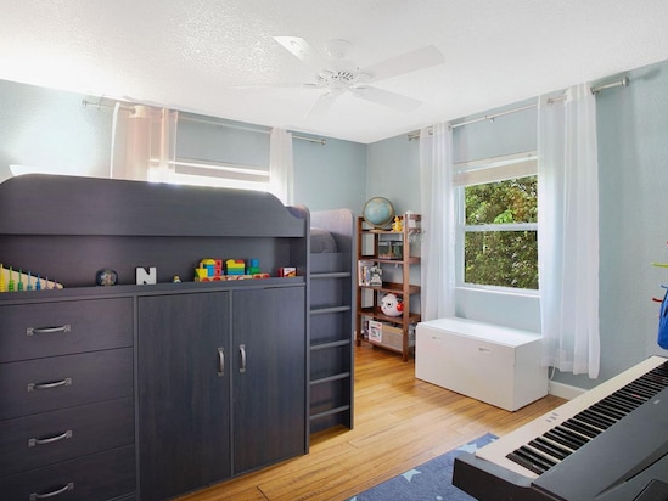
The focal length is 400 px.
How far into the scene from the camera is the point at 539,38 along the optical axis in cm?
231

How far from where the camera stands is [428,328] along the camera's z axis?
139 inches

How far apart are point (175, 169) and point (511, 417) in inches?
136

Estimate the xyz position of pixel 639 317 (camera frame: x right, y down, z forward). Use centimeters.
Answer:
(210, 46, 276)

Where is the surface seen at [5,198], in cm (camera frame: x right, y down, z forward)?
(-128, -20, 154)

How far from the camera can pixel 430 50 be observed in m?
1.92

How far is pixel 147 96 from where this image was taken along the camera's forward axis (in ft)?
10.6

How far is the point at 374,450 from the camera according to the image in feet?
7.90

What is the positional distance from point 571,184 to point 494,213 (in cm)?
87

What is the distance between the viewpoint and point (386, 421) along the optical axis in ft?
9.14

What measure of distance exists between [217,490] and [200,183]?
2.72m

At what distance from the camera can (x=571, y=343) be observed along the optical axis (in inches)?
118

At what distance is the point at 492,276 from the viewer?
12.5ft

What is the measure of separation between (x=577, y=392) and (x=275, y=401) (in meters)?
2.35

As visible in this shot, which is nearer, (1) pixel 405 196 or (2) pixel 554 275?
(2) pixel 554 275

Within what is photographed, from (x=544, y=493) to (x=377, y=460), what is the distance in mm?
1729

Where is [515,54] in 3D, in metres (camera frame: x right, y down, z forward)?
(1.14, -1.24, 2.52)

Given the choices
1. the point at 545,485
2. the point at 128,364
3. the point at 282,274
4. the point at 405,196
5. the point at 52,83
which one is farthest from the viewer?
the point at 405,196

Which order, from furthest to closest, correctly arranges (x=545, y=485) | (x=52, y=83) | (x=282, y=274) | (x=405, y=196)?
(x=405, y=196) → (x=52, y=83) → (x=282, y=274) → (x=545, y=485)

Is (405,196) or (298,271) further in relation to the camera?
(405,196)

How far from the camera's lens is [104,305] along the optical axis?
68.1 inches

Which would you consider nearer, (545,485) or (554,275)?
(545,485)

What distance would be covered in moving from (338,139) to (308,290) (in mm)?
2892
